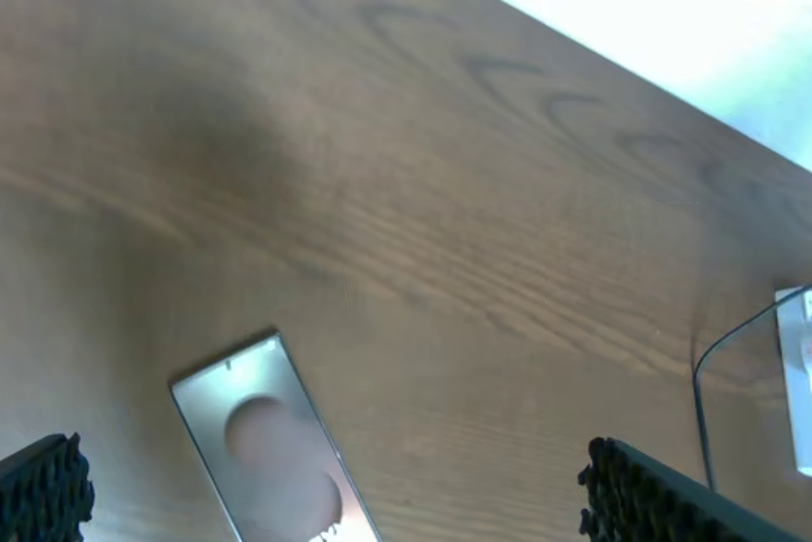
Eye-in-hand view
side-to-side offset of the phone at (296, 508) from fingertips
(in inches) left: 1.2
camera view, up or down, to get the fingers pointed at the phone down
Going 3.7 in along the direction the fingers point: short of the phone still? Return a boolean. true
